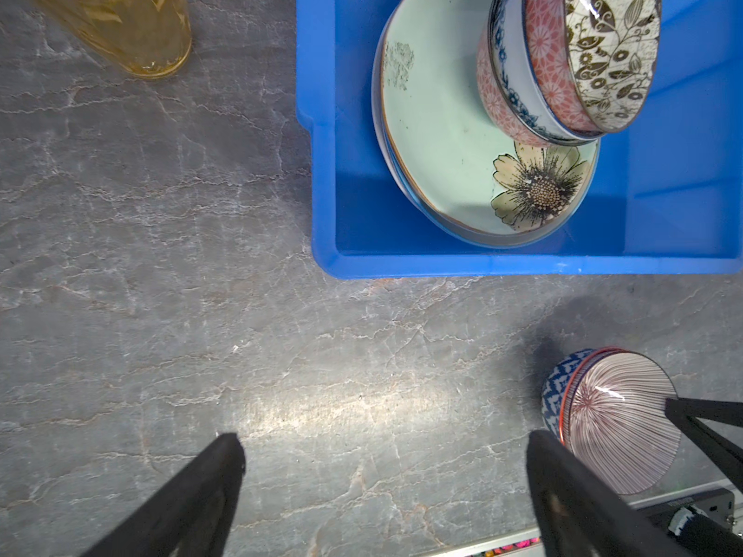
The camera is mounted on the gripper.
Query: Left or right of the claw is the blue bin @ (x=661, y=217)?
Result: Right.
Query: How far does the arm still need to advance before the fingertips are even with the blue bin (cm)?
Result: Around 24.2 centimeters.
